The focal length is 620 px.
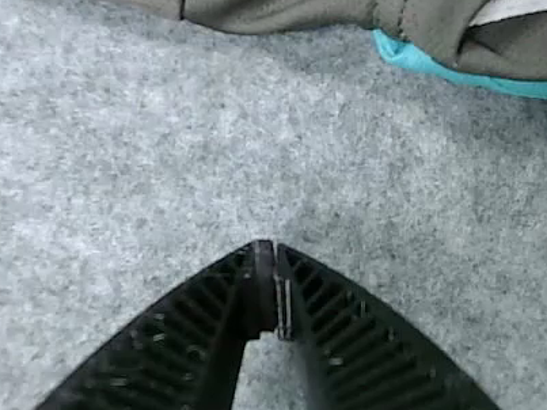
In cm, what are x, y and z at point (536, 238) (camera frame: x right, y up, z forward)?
(6.0, -0.8, 14.0)

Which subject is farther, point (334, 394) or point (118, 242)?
point (118, 242)

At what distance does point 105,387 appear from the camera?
90 mm

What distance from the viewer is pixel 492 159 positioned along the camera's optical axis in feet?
0.466

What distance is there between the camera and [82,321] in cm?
14.4

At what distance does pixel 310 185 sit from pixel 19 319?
0.073 meters

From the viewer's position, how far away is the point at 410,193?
0.143 meters

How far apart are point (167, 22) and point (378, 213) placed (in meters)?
0.069

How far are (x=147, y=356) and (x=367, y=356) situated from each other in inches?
1.30

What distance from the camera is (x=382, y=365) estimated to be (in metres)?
0.093

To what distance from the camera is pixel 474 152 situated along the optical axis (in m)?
0.142

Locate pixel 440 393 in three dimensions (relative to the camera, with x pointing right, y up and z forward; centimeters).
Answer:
(2.3, -2.6, 8.8)

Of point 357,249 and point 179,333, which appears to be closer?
point 179,333

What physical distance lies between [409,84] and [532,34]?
3.0 centimetres

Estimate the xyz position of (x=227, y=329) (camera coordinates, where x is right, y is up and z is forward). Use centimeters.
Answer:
(-0.8, -2.1, 10.6)

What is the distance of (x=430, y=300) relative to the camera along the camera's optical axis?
0.461 feet

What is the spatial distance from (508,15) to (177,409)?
9.7cm

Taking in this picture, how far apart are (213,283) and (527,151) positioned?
79mm

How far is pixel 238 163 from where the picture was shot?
0.146 m

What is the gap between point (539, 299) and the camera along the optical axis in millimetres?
139

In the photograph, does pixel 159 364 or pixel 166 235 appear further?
pixel 166 235
